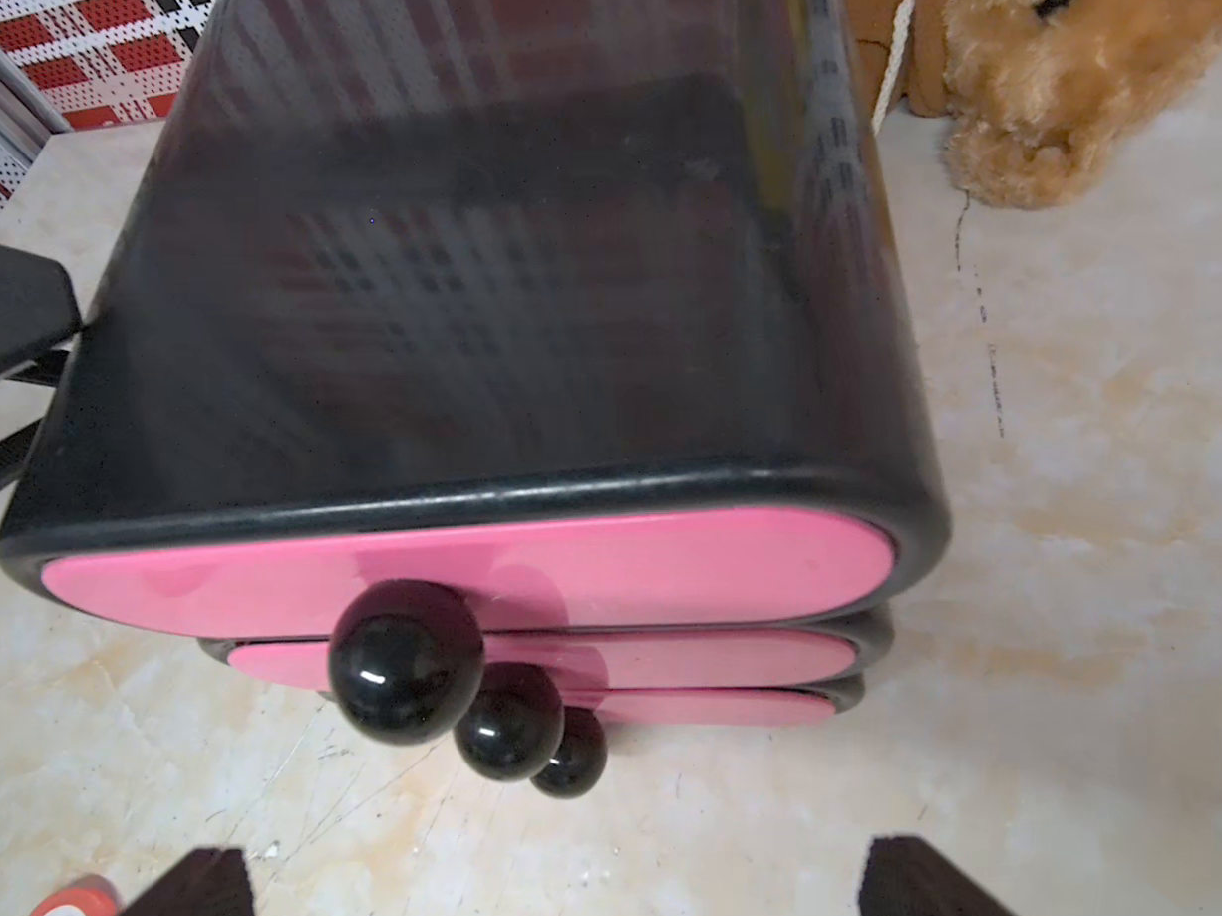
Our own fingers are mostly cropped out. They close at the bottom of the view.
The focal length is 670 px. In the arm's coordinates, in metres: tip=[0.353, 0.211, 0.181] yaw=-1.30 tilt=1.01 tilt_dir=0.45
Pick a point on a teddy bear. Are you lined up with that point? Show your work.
Teddy bear: at (1043, 32)
Where the gripper would land if lowered straight down: (686, 914)
Gap right in the image ≈ 0.180 m
Gap up in the image ≈ 0.290 m
Image right, in the arm's axes = (cos(yaw), sin(yaw)) = (cos(-1.30), sin(-1.30)) = (0.267, -0.964)
Image up, in the arm's axes = (-sin(yaw), cos(yaw)) = (0.964, 0.267)
Move = gap right · image right + gap up · image up = 0.180 · (0.267, -0.964) + 0.290 · (0.964, 0.267) = (0.328, -0.096) m
Target = tip + move = (0.353, 0.211) + (0.328, -0.096) = (0.681, 0.115) m
Distance to move = √(0.328² + (-0.096)²) = 0.342 m
Lined up (within 0.02 m)? 0.342 ≥ 0.02, so no
